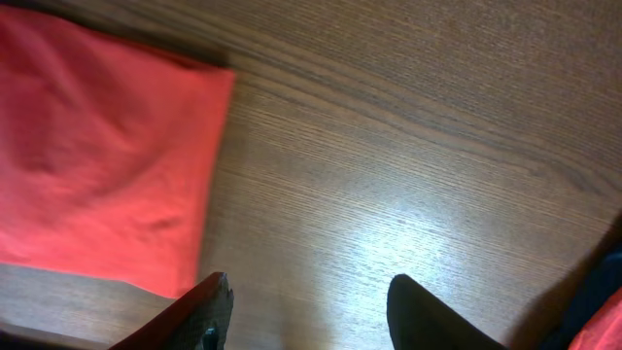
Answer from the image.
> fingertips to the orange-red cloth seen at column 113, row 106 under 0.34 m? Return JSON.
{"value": true}
